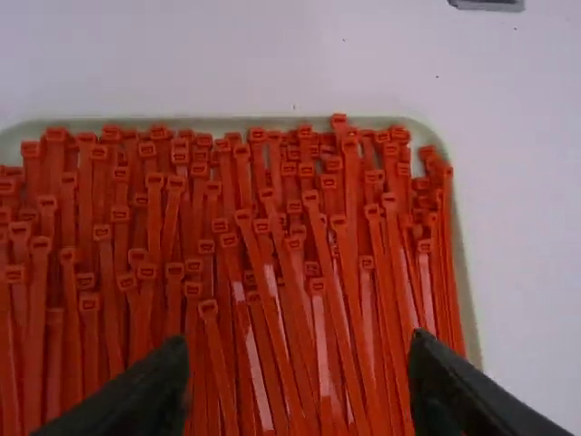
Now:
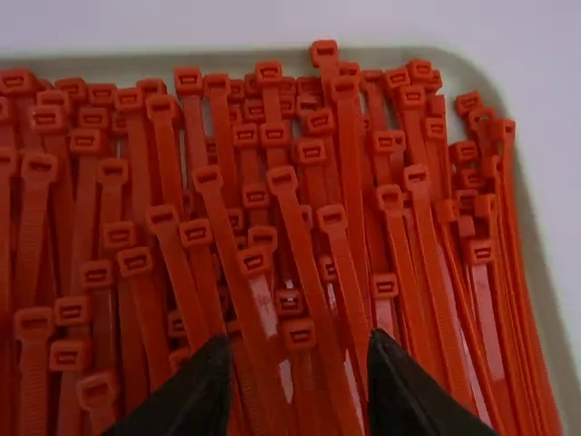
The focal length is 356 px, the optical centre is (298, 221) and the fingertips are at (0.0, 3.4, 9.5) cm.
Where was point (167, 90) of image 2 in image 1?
[242, 139]
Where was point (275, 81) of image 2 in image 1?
[308, 137]
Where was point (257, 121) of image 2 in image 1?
[296, 161]
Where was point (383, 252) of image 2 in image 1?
[367, 243]
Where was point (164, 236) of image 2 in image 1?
[244, 227]
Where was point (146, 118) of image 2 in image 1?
[232, 157]
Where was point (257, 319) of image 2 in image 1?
[294, 277]
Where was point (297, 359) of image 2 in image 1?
[315, 298]
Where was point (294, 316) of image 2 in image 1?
[314, 276]
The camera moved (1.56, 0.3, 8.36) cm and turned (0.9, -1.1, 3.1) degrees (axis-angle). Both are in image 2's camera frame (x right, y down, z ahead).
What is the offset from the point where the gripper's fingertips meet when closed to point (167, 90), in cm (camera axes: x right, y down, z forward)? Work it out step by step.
Match in image 1: (242, 139)
Lens distortion: small
Corrected for the turn = (242, 139) rotated by (-0.9, 1.1, -3.1) degrees = (245, 148)
Parallax in x = 245 - 167 = 78 px
Pixels from centre = 245 - 298 = -53 px
Depth = (focal length * move right - pixels from centre * move ahead) / parallax = (356 * 1.56 - (-53) * 8.36) / 78 = (555.36 - (-443.08)) / 78 = 998.44 / 78 = 12.8 cm
Right of the camera = (x - centre x) * depth / focal length = (167 - 298) * 12.8 / 356 = -4.7 cm
Down from the camera = (y - centre y) * depth / focal length = (90 - 221) * 12.8 / 356 = -4.7 cm
Offset = (right, down, depth) - fingertips = (-4.7, -4.7, 12.8) - (0.0, 3.4, 9.5) = (-4.7, -8.1, 3.3) cm
If I closed now, would that point be between the fingertips? no
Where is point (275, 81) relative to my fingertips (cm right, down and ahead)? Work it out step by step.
Match in image 1: (308, 137)
Lens distortion: small
Corrected for the turn = (308, 137) rotated by (-0.9, 1.1, -3.1) degrees = (310, 142)
Parallax in y = 142 - 81 = 61 px
Pixels from centre = 142 - 221 = -79 px
Depth = (focal length * move down - pixels from centre * move ahead) / parallax = (356 * 0.3 - (-79) * 8.36) / 61 = (106.8 - (-660.44)) / 61 = 767.24 / 61 = 12.6 cm
Right of the camera = (x - centre x) * depth / focal length = (275 - 298) * 12.6 / 356 = -0.8 cm
Down from the camera = (y - centre y) * depth / focal length = (81 - 221) * 12.6 / 356 = -5.0 cm
Offset = (right, down, depth) - fingertips = (-0.8, -5.0, 12.6) - (0.0, 3.4, 9.5) = (-0.8, -8.4, 3.1) cm
If I closed now, would that point be between the fingertips? no
